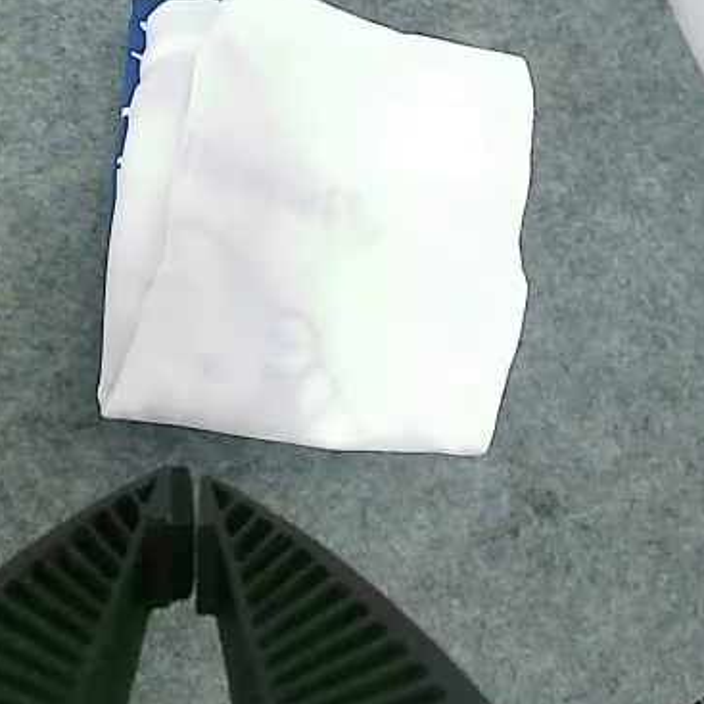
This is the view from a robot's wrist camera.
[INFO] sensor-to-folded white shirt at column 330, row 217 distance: 30.4 cm
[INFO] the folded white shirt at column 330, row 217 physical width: 15.0 cm
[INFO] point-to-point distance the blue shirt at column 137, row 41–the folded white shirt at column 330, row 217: 11.3 cm
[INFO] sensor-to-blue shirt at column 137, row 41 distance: 34.4 cm
